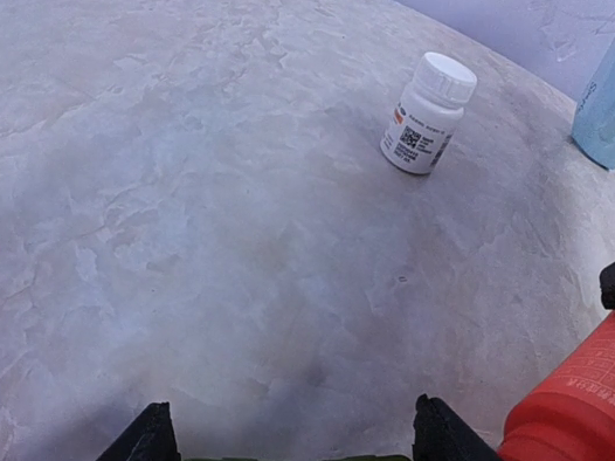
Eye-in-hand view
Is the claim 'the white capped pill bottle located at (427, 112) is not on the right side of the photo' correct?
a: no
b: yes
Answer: a
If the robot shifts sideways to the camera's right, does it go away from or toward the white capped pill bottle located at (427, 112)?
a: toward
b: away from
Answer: a
